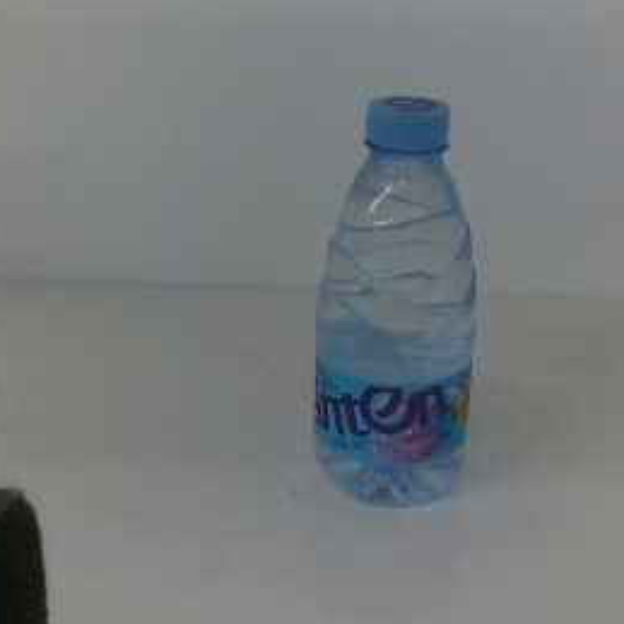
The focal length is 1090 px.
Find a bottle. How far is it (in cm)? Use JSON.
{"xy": [398, 285], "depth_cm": 42.8}
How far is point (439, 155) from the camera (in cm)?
42.6
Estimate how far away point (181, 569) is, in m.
0.418
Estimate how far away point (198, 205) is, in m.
0.664
